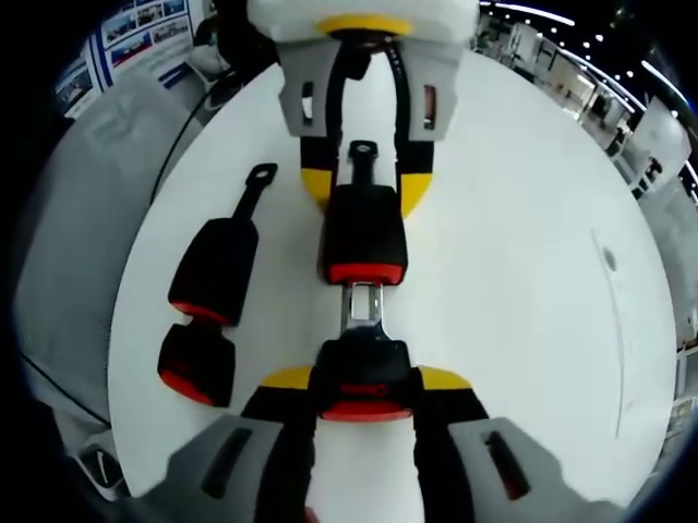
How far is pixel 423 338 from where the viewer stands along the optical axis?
140mm

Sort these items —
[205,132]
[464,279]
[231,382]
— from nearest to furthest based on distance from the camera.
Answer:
[231,382] < [464,279] < [205,132]

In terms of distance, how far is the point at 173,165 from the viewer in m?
0.232

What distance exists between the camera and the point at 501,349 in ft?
0.446

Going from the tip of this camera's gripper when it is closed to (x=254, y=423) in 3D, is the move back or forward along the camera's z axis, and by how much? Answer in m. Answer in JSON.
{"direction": "back", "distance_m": 0.071}

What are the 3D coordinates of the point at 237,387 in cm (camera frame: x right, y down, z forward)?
(-7.8, 7.8, 12.1)

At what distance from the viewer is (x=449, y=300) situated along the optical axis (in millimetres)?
152

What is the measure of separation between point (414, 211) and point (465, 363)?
0.123 m

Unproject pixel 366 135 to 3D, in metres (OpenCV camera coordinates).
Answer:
(0.011, -0.149, 0.230)

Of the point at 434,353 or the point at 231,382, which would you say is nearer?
the point at 231,382

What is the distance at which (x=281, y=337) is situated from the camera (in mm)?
138

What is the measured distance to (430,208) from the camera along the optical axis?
186mm

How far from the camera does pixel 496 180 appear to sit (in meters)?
0.211

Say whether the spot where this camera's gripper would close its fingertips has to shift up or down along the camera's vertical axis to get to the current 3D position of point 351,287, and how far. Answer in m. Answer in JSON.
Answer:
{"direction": "up", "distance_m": 0.050}

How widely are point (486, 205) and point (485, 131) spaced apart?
0.568 ft

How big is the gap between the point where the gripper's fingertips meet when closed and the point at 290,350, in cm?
4.8

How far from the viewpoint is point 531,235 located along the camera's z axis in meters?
0.181

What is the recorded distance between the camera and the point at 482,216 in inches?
7.33

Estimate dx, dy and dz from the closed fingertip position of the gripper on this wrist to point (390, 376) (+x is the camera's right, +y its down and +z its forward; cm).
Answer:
(1.3, -0.8, -2.1)

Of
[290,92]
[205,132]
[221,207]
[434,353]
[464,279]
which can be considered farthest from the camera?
[205,132]

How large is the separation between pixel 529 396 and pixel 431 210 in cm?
17.5

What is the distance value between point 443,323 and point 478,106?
1.355 ft

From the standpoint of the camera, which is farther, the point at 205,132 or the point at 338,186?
the point at 205,132

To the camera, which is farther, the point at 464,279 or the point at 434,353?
the point at 464,279

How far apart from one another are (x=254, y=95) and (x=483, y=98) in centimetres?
45.9

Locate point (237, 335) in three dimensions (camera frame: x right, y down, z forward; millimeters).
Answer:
(-81, 46, 136)

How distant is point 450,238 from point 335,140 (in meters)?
0.115
